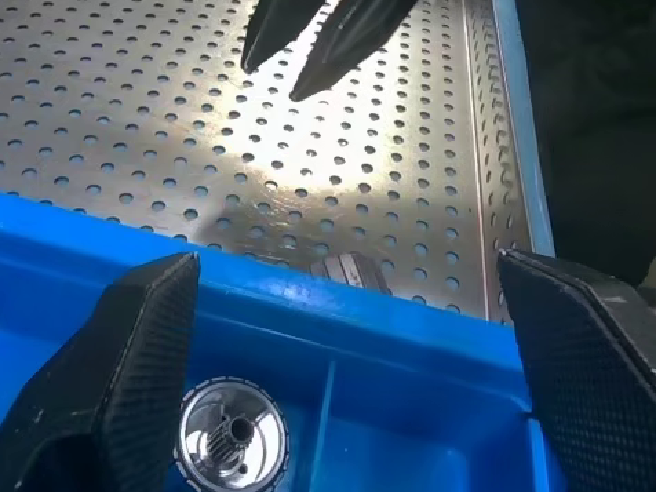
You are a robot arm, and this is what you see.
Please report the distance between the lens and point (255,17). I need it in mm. About 223 millimetres
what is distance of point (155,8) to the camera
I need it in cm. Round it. About 34 centimetres
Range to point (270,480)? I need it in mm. About 148 millimetres
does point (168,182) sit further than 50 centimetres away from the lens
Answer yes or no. No
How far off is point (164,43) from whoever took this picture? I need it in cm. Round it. About 32 centimetres
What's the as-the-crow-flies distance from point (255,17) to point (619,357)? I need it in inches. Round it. About 8 inches
